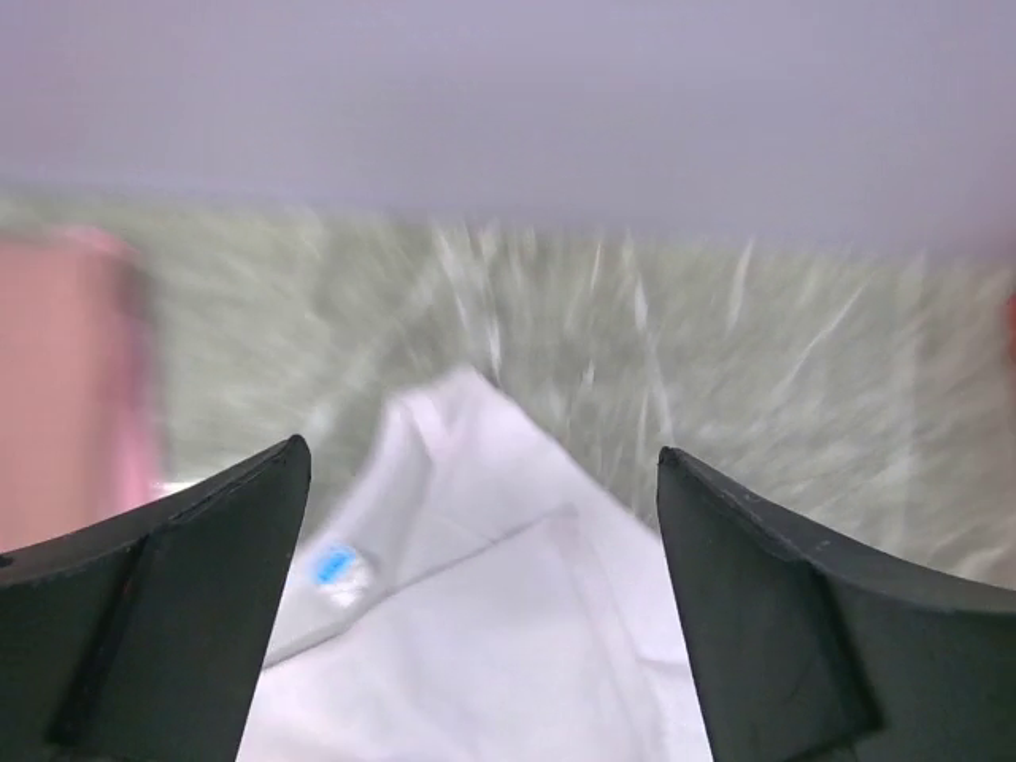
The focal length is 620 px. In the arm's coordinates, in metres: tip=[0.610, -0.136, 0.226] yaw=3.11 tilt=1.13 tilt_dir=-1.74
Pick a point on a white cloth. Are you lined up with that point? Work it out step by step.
White cloth: at (505, 631)
Where the gripper would land if lowered straight down: (387, 497)
Gap right in the image ≈ 0.069 m
Gap up in the image ≈ -0.070 m
Image right, in the arm's axes = (cos(yaw), sin(yaw)) = (cos(3.11), sin(3.11)) = (-1.000, 0.032)
Image up, in the arm's axes = (-sin(yaw), cos(yaw)) = (-0.032, -1.000)
Move = gap right × image right + gap up × image up = 0.069 × (-1.000, 0.032) + (-0.070) × (-0.032, -1.000) = (-0.067, 0.072) m
Goal = tip + move = (0.610, -0.136) + (-0.067, 0.072) = (0.543, -0.064) m
Length of the move = √((-0.067)² + 0.072²) = 0.098 m
Lined up (within 0.02 m)? 0.098 ≥ 0.02, so no
